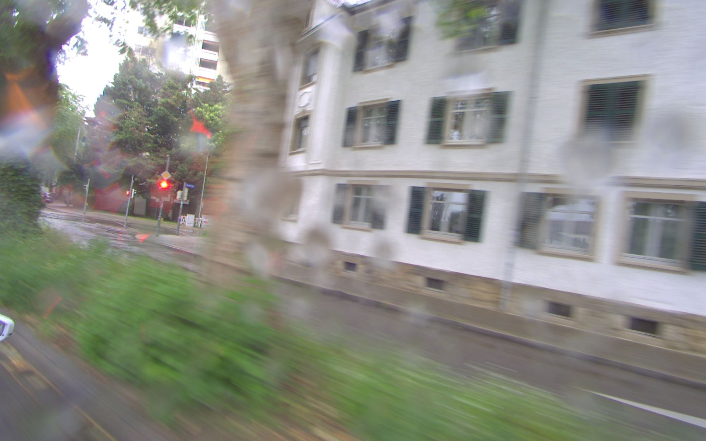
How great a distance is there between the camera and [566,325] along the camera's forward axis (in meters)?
9.56

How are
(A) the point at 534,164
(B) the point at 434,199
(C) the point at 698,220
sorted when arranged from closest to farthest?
(C) the point at 698,220 → (A) the point at 534,164 → (B) the point at 434,199

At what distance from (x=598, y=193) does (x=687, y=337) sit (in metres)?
3.73

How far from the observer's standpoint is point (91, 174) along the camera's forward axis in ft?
140

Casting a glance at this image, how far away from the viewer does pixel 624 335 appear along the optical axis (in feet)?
29.3

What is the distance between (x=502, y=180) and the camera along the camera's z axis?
10718mm

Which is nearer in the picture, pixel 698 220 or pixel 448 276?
pixel 698 220

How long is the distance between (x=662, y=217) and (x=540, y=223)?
287 cm

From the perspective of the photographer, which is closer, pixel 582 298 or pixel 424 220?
pixel 582 298

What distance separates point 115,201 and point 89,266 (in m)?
58.9

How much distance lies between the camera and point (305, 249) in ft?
48.7

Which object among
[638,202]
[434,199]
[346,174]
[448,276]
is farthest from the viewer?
[346,174]

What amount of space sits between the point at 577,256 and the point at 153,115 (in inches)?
1939

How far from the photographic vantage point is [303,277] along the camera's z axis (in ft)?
38.6

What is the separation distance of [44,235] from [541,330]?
1186cm

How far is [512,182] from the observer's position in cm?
1060

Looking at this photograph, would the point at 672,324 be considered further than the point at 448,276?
No

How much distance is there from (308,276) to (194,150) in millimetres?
35193

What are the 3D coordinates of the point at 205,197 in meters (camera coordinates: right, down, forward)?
(-19.47, -4.15, 47.42)

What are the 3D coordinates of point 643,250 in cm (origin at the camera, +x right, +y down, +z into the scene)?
(751, 51, 944)

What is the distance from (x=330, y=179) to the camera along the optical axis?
1466 cm

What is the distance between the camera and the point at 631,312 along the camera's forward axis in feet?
29.1

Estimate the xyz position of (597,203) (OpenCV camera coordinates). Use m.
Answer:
(6.42, -0.70, 9.58)
